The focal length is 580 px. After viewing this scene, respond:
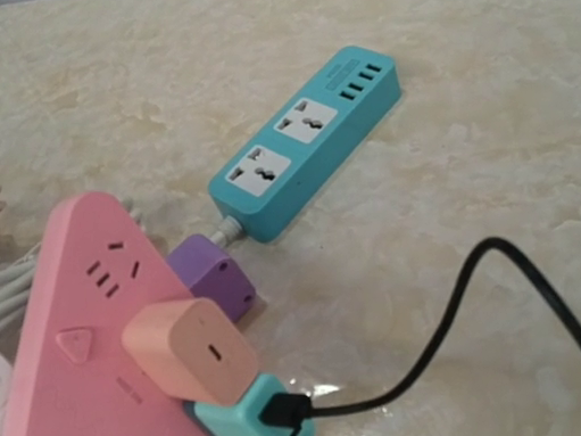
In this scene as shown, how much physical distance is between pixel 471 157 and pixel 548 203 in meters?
0.061

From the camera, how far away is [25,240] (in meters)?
0.444

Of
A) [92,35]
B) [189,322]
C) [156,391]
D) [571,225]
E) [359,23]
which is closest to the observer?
[189,322]

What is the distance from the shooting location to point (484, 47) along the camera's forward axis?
0.429 m

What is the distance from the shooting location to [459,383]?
287 mm

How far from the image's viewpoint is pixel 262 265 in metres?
0.366

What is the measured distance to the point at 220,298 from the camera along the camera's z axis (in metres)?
0.324

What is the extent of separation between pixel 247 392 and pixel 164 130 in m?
0.300

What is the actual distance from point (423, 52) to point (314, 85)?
4.02 inches

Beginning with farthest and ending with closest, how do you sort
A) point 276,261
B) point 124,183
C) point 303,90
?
point 124,183, point 303,90, point 276,261

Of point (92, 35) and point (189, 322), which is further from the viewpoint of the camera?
point (92, 35)

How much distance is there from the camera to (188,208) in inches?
16.29

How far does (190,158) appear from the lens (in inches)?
17.46

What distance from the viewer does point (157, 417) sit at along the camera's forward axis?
0.792ft

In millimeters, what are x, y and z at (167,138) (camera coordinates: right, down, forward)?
(-100, -65, 467)

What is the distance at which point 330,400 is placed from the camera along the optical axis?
302 mm

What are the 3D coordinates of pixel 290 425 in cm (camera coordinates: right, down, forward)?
(0.0, 8.0, 21.7)

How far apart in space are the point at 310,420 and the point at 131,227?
114 mm

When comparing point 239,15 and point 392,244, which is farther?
point 239,15

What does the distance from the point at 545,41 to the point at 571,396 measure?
10.93 inches

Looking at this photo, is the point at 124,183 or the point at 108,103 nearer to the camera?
the point at 124,183

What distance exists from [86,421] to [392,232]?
8.29 inches

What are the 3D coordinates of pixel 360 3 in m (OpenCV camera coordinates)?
(0.063, -0.193, 0.505)
